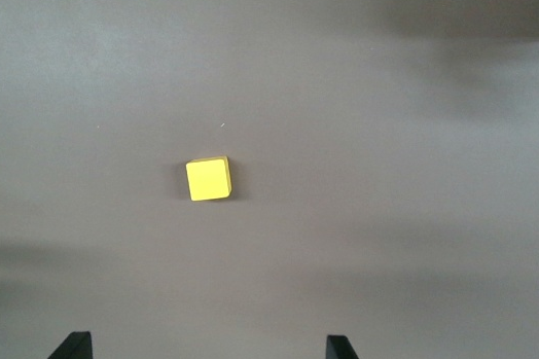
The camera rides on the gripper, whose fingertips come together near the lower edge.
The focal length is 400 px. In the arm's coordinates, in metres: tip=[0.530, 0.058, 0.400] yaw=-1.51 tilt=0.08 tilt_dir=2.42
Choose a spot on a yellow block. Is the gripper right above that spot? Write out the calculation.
Yellow block: pixel (210, 182)
Spot straight below the gripper: (244, 193)
Offset right in the picture ≈ -0.042 m
Offset up in the picture ≈ 0.023 m
Picture right, in the arm's axes = (cos(yaw), sin(yaw)) = (cos(-1.51), sin(-1.51)) = (0.061, -0.998)
Picture up, in the arm's axes = (-sin(yaw), cos(yaw)) = (0.998, 0.061)
Move = offset right × picture right + offset up × picture up = -0.042 × (0.061, -0.998) + 0.023 × (0.998, 0.061) = (0.020, 0.043) m
New position = tip + move = (0.530, 0.058) + (0.020, 0.043) = (0.550, 0.101) m
Length of the move = √(0.020² + 0.043²) = 0.047 m
Lined up (within 0.02 m)? 0.047 ≥ 0.02, so no
